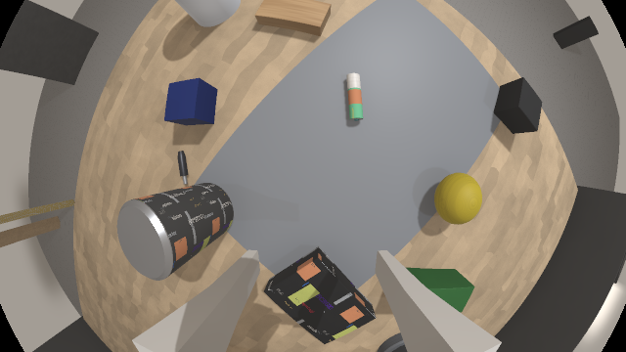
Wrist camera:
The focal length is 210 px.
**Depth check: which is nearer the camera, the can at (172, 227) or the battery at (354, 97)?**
The can.

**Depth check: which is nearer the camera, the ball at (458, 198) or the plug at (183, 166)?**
The ball.

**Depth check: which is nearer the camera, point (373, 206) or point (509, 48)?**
Point (373, 206).

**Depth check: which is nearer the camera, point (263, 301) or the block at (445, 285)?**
The block at (445, 285).

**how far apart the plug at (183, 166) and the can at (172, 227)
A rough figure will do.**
125 millimetres.

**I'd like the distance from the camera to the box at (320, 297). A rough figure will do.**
205 millimetres.

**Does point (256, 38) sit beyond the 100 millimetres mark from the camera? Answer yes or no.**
Yes.

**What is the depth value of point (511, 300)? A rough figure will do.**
228 millimetres.

